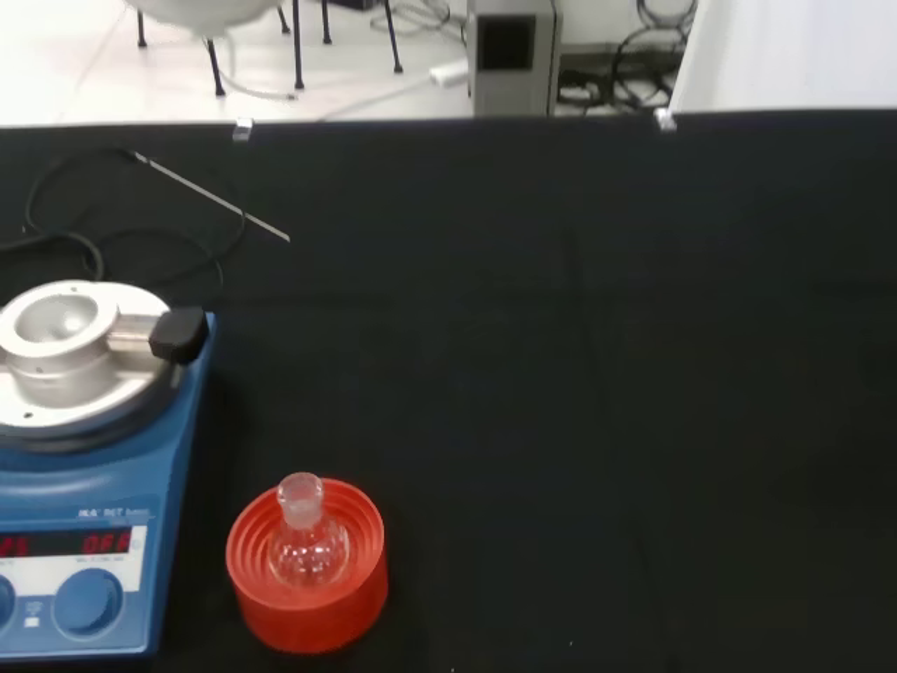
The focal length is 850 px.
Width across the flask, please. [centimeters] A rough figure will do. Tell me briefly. Maybe 4 cm.
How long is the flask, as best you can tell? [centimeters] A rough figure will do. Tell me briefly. Somewhere around 7 cm.
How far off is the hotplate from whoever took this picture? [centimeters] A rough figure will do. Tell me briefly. Depth: 49 cm.
